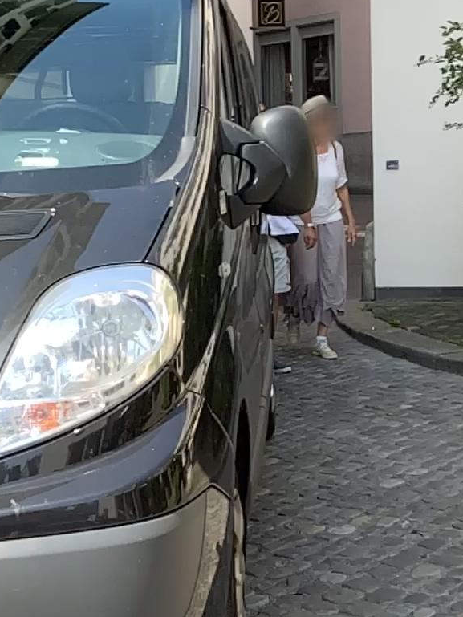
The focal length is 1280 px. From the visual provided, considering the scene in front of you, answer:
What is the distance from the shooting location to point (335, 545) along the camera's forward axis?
169 inches

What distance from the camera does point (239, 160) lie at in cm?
323

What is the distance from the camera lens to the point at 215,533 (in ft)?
8.21

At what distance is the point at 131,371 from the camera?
8.60 feet

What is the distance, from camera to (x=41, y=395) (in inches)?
98.6
